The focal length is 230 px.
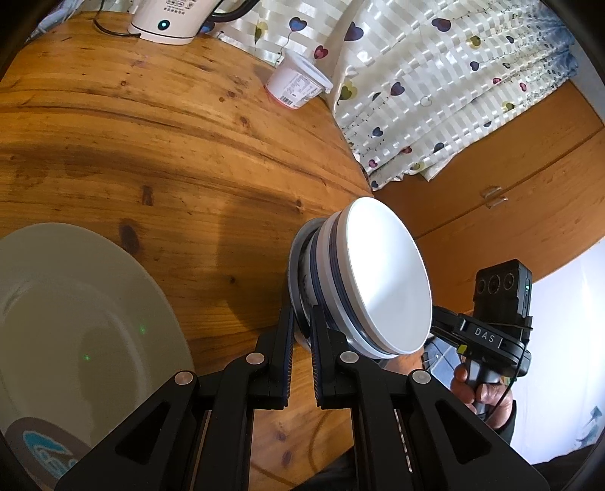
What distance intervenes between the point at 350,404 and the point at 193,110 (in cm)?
30.0

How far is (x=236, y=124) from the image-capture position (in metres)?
0.257

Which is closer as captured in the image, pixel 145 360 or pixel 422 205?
pixel 145 360

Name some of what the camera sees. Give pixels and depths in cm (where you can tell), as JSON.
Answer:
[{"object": "bench", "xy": [170, 150], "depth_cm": 17.6}, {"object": "large pale plate", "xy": [75, 321]}, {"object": "pale curtain", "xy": [435, 75], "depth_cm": 57.4}]

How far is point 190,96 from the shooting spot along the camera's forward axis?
0.218 m

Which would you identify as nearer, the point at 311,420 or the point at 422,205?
the point at 311,420

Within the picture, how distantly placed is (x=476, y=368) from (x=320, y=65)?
0.780m

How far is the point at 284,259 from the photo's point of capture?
8.88 inches

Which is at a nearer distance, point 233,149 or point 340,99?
point 233,149

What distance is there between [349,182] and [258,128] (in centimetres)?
20.6

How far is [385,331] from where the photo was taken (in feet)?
0.370

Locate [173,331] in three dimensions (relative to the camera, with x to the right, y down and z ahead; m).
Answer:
(-0.065, 0.040, 0.102)

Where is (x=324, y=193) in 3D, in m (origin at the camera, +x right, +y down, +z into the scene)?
(0.035, -0.088, 0.333)

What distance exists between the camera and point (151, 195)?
150 millimetres

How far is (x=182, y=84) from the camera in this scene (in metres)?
0.214

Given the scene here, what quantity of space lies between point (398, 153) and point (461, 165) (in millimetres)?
318

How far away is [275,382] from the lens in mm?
70

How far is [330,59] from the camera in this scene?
0.495 meters
